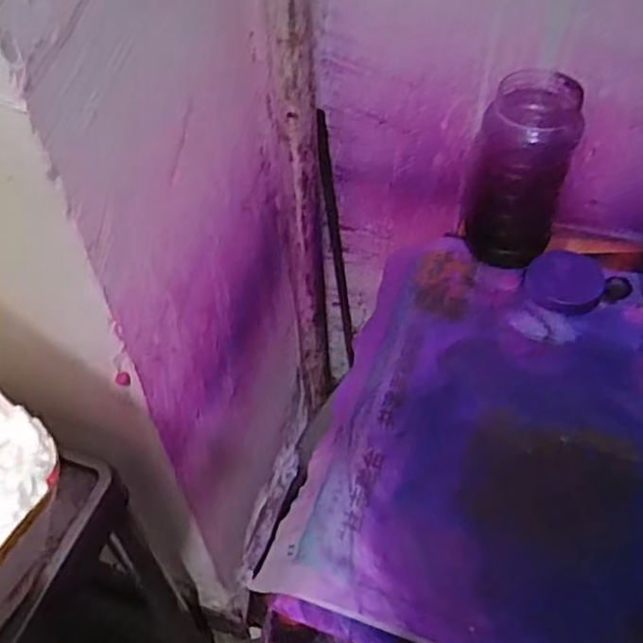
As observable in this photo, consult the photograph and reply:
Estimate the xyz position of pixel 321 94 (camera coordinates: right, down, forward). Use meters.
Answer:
(0.000, -0.221, 0.644)

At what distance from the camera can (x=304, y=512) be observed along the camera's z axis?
49.5 cm

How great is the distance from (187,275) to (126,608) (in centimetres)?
55.1

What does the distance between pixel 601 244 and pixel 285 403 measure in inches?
16.80

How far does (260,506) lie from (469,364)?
413mm

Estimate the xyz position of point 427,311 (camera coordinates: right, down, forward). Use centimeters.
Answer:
(9.6, -0.9, 59.6)

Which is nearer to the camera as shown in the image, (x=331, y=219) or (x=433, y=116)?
(x=433, y=116)

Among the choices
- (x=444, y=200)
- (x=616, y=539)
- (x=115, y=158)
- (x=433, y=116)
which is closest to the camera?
(x=115, y=158)

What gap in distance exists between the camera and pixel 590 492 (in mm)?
496

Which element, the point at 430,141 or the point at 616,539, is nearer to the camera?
the point at 616,539

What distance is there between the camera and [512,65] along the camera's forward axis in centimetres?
56.2

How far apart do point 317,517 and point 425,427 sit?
0.115 meters

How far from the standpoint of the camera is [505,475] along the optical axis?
52.2cm

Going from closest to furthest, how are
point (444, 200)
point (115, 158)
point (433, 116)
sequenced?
point (115, 158) → point (433, 116) → point (444, 200)

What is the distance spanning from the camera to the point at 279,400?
2.750 ft

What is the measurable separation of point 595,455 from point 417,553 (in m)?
0.152

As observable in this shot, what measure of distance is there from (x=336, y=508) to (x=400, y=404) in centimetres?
10.3

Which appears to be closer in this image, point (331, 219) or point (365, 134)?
point (365, 134)

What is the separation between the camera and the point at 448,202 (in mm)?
700

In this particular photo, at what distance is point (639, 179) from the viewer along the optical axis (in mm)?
596

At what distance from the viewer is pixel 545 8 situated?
51.3 cm

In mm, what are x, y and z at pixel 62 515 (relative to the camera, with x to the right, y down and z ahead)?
(-186, 140, 477)

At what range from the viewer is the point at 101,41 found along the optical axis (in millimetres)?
318
